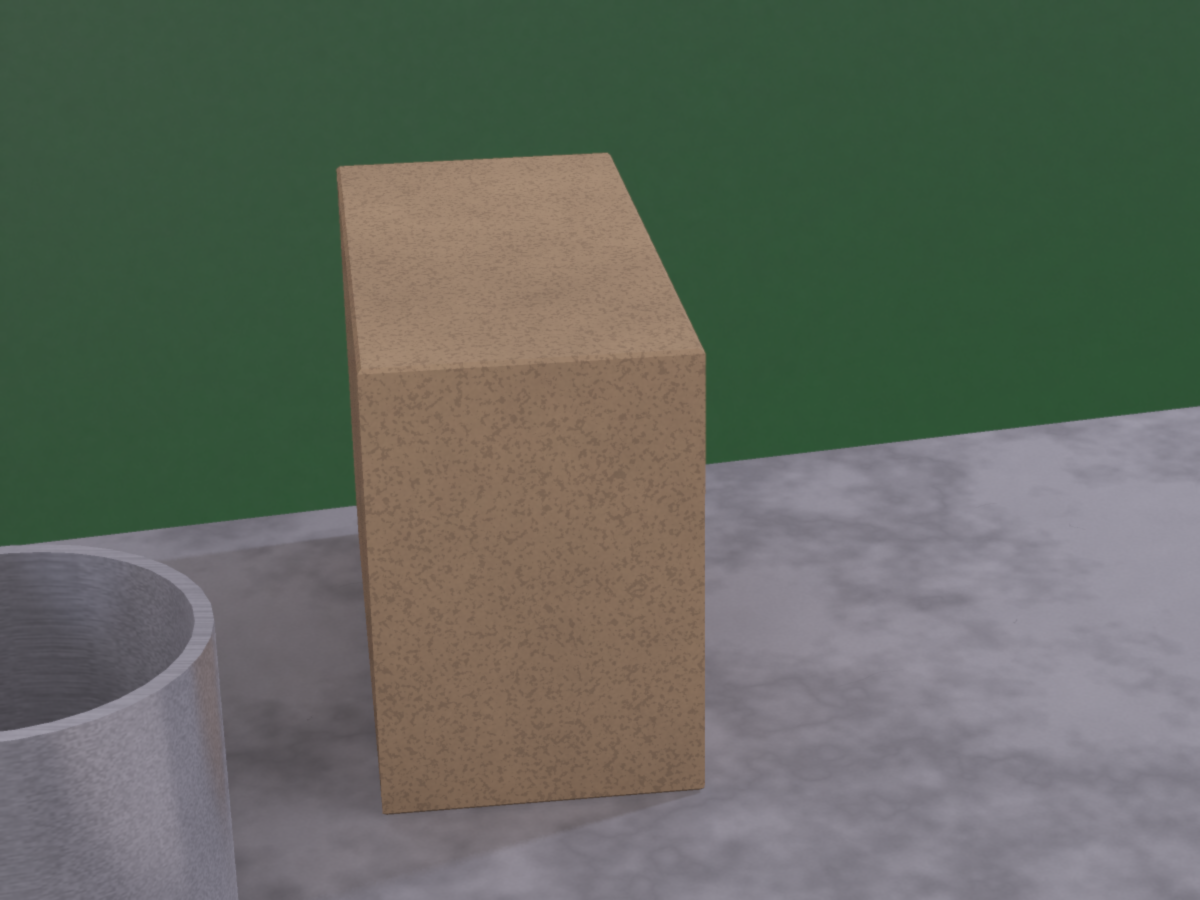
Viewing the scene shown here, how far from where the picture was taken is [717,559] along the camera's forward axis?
57.7 cm

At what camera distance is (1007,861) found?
455 millimetres

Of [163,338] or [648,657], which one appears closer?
[648,657]

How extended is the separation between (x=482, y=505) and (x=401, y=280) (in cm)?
5.7

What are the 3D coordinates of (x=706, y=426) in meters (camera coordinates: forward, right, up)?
(2.371, 0.104, 0.023)

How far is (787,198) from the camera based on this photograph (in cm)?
306.3

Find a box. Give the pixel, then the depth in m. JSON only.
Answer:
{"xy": [523, 484], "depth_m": 0.449}

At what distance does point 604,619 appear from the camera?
1.515ft

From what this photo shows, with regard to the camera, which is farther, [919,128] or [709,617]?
[919,128]

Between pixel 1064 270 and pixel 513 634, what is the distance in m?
2.404

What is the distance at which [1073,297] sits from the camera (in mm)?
2702

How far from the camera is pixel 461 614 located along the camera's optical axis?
0.458 m

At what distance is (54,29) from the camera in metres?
3.997

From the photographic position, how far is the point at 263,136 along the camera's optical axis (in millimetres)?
3371

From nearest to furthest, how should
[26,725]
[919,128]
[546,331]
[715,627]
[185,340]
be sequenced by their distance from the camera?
[26,725]
[546,331]
[715,627]
[185,340]
[919,128]

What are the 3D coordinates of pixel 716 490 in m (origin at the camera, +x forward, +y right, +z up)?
(0.615, 0.030, -0.010)

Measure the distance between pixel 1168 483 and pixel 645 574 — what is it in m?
0.207

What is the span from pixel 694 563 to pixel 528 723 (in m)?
0.045
